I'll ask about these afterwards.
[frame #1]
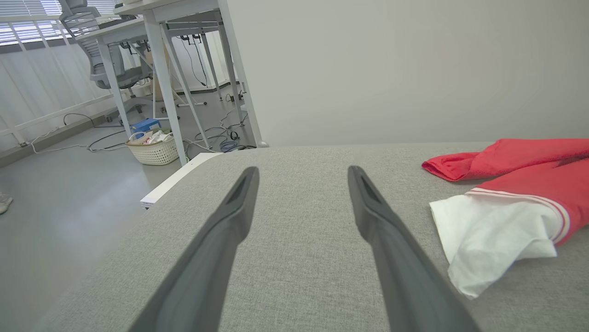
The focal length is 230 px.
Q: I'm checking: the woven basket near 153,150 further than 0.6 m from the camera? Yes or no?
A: Yes.
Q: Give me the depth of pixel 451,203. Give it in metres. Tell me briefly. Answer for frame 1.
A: Pixel 451,203 is at a depth of 0.245 m.
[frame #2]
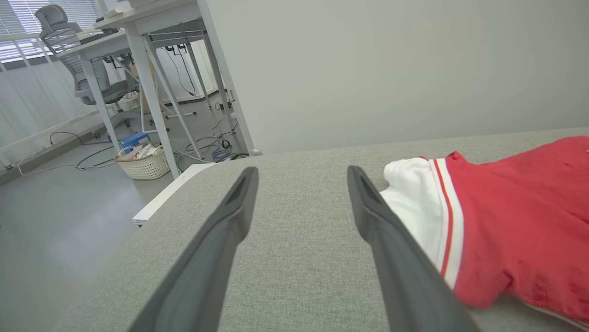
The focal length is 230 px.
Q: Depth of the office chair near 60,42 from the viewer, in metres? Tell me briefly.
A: The depth of the office chair near 60,42 is 1.742 m.
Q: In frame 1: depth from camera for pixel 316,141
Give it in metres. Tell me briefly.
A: Pixel 316,141 is at a depth of 0.736 m.
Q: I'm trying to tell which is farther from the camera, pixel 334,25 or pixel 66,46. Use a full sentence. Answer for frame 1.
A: Of pixel 334,25 and pixel 66,46, the one sitting further away is pixel 66,46.
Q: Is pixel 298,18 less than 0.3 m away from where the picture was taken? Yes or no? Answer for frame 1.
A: No.
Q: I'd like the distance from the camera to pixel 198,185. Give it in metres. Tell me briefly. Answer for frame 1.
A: Pixel 198,185 has a depth from the camera of 0.411 m.
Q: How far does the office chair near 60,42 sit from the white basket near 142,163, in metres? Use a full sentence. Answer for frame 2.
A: The segment joining the white basket near 142,163 and the office chair near 60,42 has a length of 1.563 m.
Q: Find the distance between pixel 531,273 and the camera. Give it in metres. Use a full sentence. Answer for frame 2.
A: The estimated depth of pixel 531,273 from the camera is 0.150 m.
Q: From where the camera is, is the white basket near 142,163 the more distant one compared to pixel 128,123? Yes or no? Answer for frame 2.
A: No.
